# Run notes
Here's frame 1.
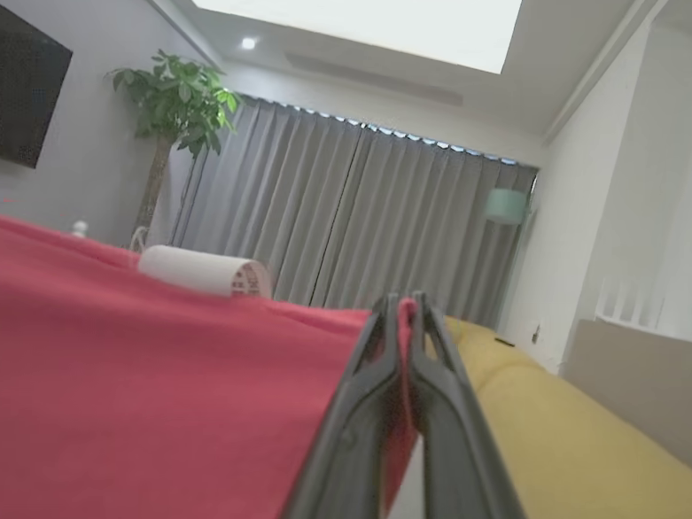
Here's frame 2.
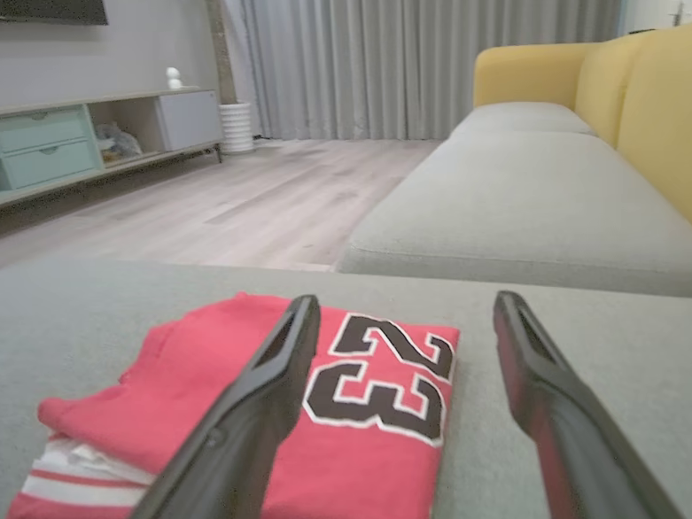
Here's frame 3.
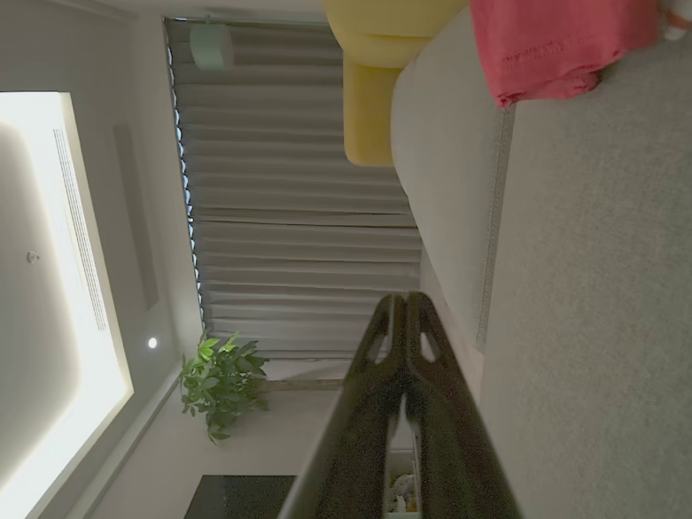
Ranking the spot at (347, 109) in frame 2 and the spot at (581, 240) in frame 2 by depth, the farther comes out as the spot at (347, 109) in frame 2.
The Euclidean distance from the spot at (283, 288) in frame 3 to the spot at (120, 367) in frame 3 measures 4.6 feet.
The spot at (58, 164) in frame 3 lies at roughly 9.6 feet from the camera.
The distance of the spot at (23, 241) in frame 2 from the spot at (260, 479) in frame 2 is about 7.4 feet.
